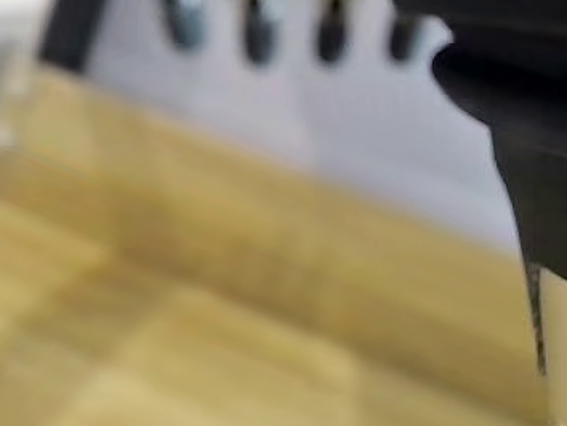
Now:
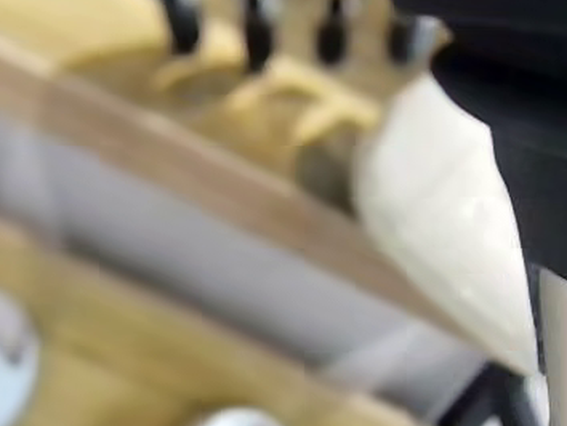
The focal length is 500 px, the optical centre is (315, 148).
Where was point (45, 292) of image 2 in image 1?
out of view
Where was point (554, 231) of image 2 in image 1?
on the gripper
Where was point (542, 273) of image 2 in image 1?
on the gripper
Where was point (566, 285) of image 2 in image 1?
on the gripper
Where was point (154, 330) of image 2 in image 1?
out of view
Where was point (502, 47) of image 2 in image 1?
on the gripper
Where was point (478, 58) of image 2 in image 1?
on the gripper
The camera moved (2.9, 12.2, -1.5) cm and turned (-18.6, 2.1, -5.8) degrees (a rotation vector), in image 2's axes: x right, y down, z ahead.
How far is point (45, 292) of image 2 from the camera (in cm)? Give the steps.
Match in image 1: out of view, so can't triangulate
Depth by eye ≈ 45.4 cm
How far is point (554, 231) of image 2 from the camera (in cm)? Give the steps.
Match in image 1: it moves with the camera, so can't triangulate
Depth by eye ≈ 8.6 cm
